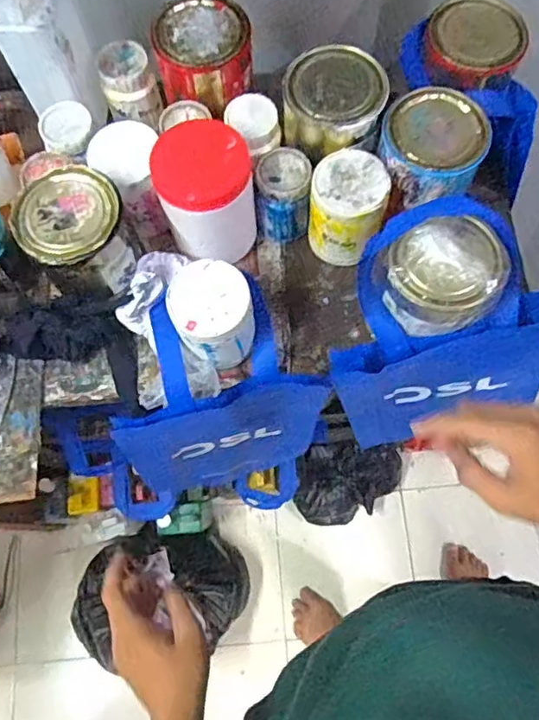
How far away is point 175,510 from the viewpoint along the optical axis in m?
1.19

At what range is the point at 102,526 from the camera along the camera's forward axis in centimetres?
117.1

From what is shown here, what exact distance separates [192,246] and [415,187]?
0.25 meters

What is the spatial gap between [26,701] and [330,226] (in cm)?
129.0

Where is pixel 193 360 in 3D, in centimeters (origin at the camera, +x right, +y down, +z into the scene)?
(-8.2, 0.0, 61.7)

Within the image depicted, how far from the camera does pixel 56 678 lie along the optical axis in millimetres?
1298

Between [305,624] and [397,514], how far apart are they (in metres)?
0.33

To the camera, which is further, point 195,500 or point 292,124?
point 195,500

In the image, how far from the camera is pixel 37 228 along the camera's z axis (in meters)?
0.56

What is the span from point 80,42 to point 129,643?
649 mm

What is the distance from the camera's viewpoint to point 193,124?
1.894ft

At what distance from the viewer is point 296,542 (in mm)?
1354

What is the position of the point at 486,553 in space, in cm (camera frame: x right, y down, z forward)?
(50.4, 44.9, 132.0)

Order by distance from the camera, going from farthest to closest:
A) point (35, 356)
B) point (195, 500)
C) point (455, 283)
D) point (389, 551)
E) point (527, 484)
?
1. point (389, 551)
2. point (195, 500)
3. point (35, 356)
4. point (455, 283)
5. point (527, 484)

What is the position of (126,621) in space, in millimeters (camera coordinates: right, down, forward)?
(-121, 221, 485)

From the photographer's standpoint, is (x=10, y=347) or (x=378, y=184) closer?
(x=378, y=184)

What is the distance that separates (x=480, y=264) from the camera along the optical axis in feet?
1.71

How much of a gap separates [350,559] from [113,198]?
3.445 ft

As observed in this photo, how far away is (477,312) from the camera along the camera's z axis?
532 millimetres

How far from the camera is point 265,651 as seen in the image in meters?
1.30

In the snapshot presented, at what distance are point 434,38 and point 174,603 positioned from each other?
2.091 feet

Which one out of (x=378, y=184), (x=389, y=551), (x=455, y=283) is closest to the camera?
(x=455, y=283)
